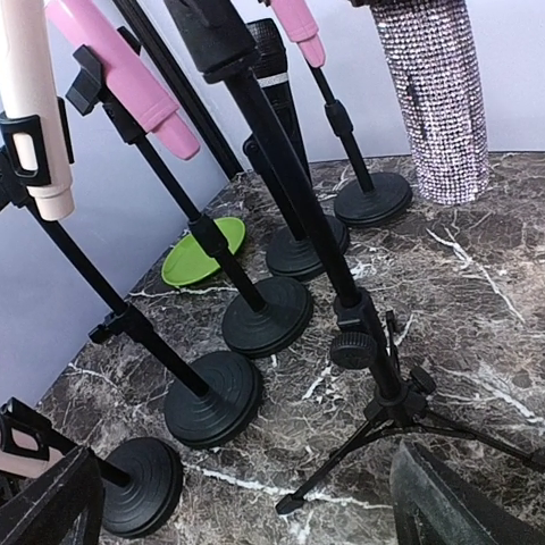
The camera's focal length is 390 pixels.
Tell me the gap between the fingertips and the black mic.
0.367 meters
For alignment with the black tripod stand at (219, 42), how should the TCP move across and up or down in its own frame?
left by 0.009 meters; up by 0.105 meters
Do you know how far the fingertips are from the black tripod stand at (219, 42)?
0.122 meters
